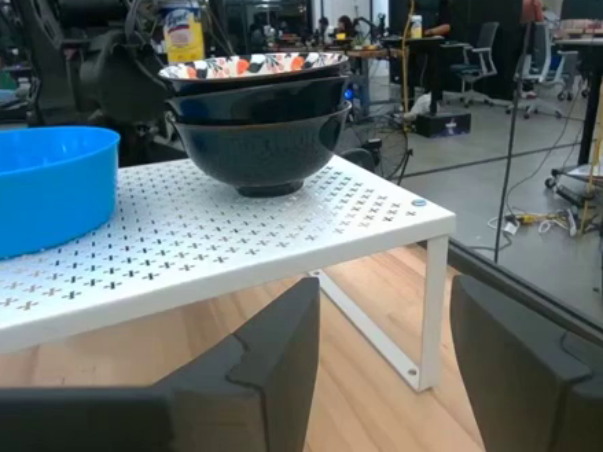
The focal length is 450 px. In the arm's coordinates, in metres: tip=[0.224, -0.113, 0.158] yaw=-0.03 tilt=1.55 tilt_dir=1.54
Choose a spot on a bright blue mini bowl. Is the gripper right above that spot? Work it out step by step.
Bright blue mini bowl: at (13, 188)
Going straight down, the gripper lands at: (386, 427)
Error right in the picture ≈ -0.168 m
Error up in the picture ≈ 0.103 m
Picture right, in the arm's axes = (cos(yaw), sin(yaw)) = (cos(-0.03), sin(-0.03)) = (1.000, -0.030)
Picture up, in the arm's axes = (-sin(yaw), cos(yaw)) = (0.030, 1.000)
Move = error right × picture right + error up × picture up = -0.168 × (1.000, -0.030) + 0.103 × (0.030, 1.000) = (-0.165, 0.108) m
Target = tip + move = (0.224, -0.113) + (-0.165, 0.108) = (0.059, -0.005) m
Length of the move = √((-0.165)² + 0.108²) = 0.197 m
Lined up (within 0.02 m)? 0.197 ≥ 0.02, so no
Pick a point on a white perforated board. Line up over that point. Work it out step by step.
White perforated board: at (195, 242)
Going straight down, the gripper lands at: (386, 427)
Error right in the picture ≈ -0.094 m
Error up in the picture ≈ 0.124 m
Picture right, in the arm's axes = (cos(yaw), sin(yaw)) = (cos(-0.03), sin(-0.03)) = (1.000, -0.030)
Picture up, in the arm's axes = (-sin(yaw), cos(yaw)) = (0.030, 1.000)
Move = error right × picture right + error up × picture up = -0.094 × (1.000, -0.030) + 0.124 × (0.030, 1.000) = (-0.090, 0.127) m
Target = tip + move = (0.224, -0.113) + (-0.090, 0.127) = (0.134, 0.014) m
Length of the move = √((-0.090)² + 0.127²) = 0.156 m
Lined up before the move (within 0.02 m)? 0.156 ≥ 0.02, so no
